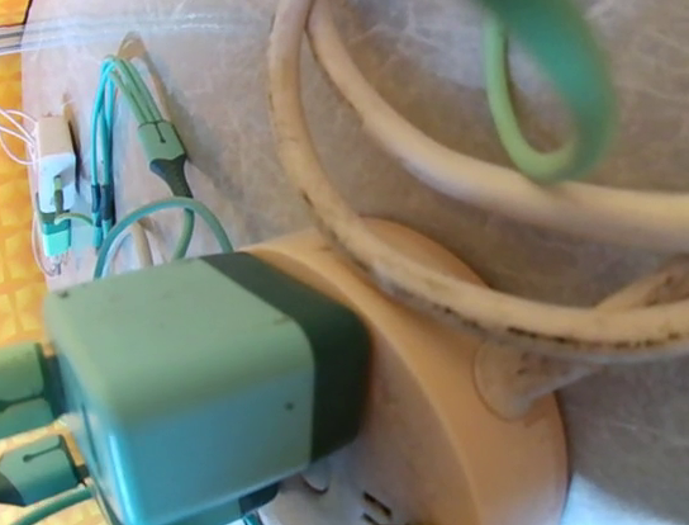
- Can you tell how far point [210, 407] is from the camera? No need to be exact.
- It's roughly 7 cm from the lens.
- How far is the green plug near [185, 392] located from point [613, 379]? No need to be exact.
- I get 7 cm.
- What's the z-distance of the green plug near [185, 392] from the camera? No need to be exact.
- I'd say 7 cm.
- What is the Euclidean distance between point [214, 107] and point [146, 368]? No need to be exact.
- Just about 12 cm.
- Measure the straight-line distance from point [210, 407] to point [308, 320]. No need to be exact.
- Best guess: 2 cm.
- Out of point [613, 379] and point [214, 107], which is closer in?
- Point [613, 379] sits closer.
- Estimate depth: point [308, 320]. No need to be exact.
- 8 cm or so.
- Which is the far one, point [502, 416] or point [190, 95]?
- Probably point [190, 95].
